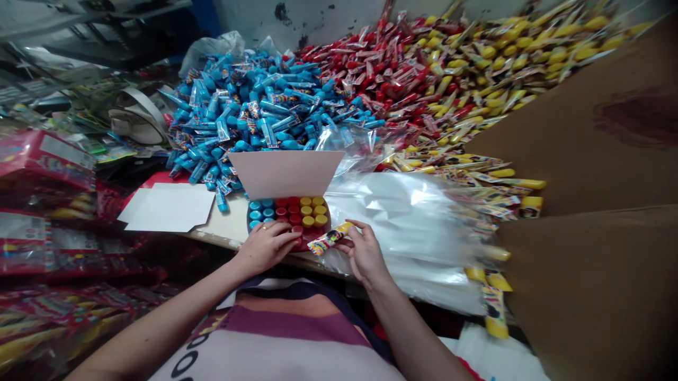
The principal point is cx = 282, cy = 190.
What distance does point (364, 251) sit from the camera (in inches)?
10.71

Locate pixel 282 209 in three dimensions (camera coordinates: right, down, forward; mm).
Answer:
(-1, 58, 373)

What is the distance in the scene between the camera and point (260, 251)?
10.76 inches

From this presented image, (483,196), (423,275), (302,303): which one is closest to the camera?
(302,303)

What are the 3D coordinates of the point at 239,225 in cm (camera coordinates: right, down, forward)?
(-12.4, 13.4, 48.2)

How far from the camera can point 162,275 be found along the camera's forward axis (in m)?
0.59

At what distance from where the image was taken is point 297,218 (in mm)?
368

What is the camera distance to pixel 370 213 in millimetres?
428

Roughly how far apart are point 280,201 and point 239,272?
20.0 cm

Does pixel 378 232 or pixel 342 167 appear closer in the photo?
pixel 378 232

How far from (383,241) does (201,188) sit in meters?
0.54

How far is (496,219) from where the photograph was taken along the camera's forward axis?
384mm

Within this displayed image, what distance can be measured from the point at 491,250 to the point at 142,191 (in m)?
0.88

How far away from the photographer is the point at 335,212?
0.45 metres

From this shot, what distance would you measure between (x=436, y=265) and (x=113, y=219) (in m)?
0.81

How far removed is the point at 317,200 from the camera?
0.39 m

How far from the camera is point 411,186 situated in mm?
443

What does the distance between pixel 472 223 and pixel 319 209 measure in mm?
344

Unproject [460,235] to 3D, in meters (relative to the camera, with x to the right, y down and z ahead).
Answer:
(0.394, 0.133, 0.365)

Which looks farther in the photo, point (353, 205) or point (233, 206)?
point (233, 206)

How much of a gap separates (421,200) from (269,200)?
1.253 ft

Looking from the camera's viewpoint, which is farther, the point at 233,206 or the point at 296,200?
the point at 233,206

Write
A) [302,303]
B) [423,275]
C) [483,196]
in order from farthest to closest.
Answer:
1. [483,196]
2. [423,275]
3. [302,303]
